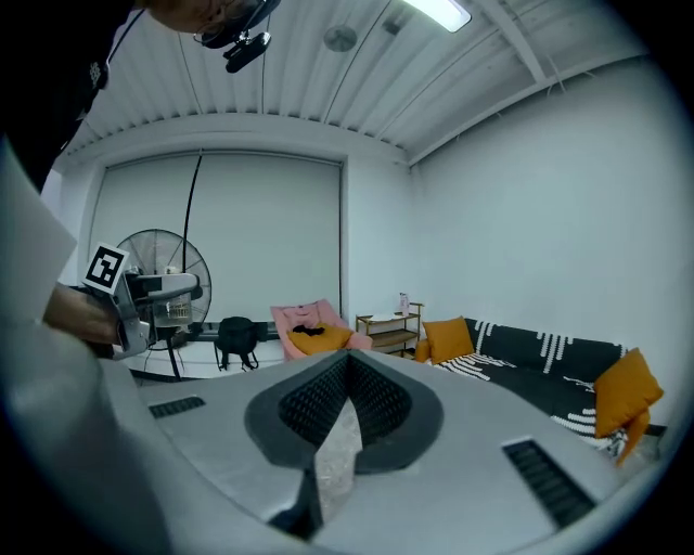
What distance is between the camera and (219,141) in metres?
1.30

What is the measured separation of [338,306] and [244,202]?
1671 millimetres

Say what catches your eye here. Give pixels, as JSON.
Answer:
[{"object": "container", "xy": [175, 310]}]

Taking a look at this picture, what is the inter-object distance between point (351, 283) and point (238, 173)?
189.1 cm

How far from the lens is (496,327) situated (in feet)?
3.98

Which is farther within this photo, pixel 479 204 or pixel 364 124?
pixel 364 124

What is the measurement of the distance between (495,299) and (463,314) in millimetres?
412

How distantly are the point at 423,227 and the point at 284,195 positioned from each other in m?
1.92

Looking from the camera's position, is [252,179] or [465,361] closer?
[465,361]

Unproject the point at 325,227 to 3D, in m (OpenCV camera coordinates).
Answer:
(-0.285, -0.521, 1.960)

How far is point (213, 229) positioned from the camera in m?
1.47

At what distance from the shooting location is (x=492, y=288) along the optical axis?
4.358ft

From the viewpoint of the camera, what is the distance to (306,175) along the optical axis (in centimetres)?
187.8

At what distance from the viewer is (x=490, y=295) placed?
1.34 m

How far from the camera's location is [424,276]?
219.9 centimetres

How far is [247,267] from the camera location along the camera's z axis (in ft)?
5.30

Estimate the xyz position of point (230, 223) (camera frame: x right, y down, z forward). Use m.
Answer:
(-1.315, -0.505, 1.547)
